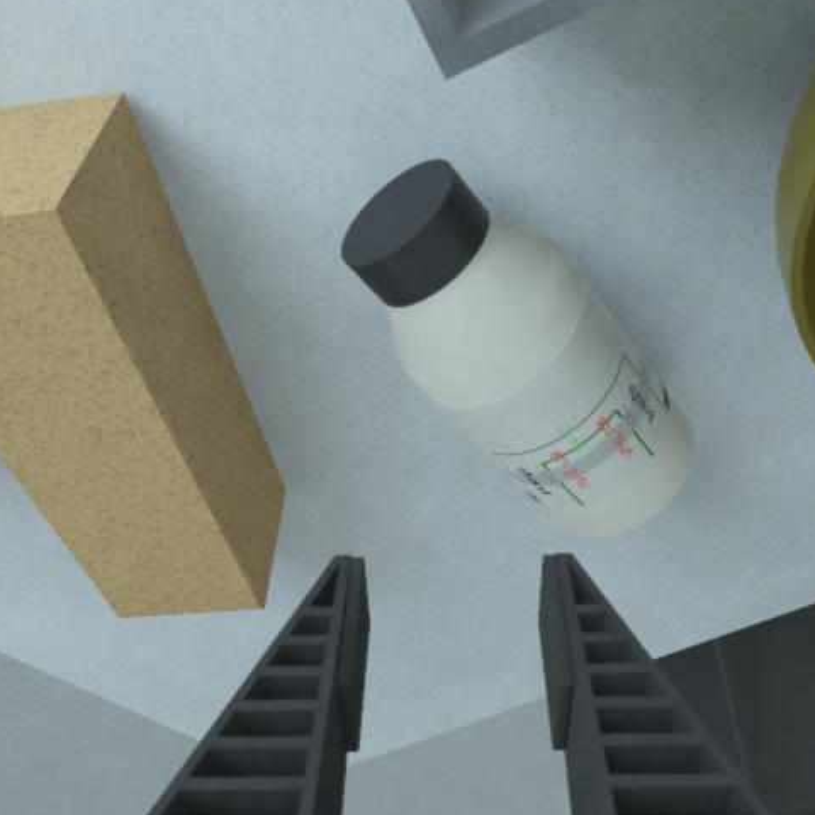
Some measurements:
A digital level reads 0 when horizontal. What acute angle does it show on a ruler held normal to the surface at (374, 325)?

Approximately 90 degrees.

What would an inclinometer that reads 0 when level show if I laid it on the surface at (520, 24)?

Approximately 1 degree.

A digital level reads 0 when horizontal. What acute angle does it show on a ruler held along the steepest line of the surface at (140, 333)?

Approximately 90 degrees.

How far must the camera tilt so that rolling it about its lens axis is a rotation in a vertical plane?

Approximately 46 degrees.

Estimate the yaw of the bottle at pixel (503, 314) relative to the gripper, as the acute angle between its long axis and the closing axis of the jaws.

Approximately 55 degrees.

